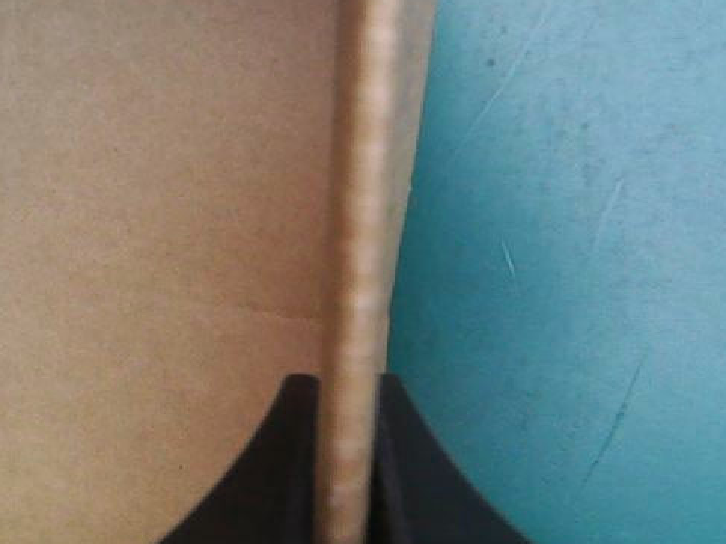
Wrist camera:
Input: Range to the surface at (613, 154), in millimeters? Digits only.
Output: 210
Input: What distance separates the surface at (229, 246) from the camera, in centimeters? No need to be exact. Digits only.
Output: 17
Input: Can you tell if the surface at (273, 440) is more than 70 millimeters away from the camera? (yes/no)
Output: Yes.
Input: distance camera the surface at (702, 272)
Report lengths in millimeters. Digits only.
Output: 212
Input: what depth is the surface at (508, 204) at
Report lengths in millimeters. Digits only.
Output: 216
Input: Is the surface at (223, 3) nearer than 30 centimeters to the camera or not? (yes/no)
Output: Yes.
